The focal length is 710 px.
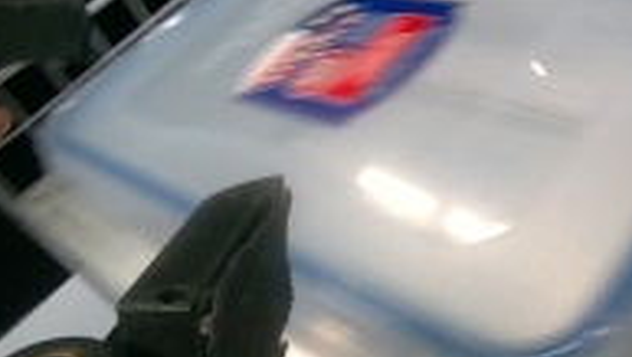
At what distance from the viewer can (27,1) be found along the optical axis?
27.4 cm

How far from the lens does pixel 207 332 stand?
76 millimetres

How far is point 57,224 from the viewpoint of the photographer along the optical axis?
334 mm

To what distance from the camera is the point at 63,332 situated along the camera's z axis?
0.592 meters

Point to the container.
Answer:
[456,152]

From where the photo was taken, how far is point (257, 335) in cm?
9.1

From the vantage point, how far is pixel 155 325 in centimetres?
7.4

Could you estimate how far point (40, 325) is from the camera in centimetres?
60.9

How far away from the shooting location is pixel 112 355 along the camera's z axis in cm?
7.4
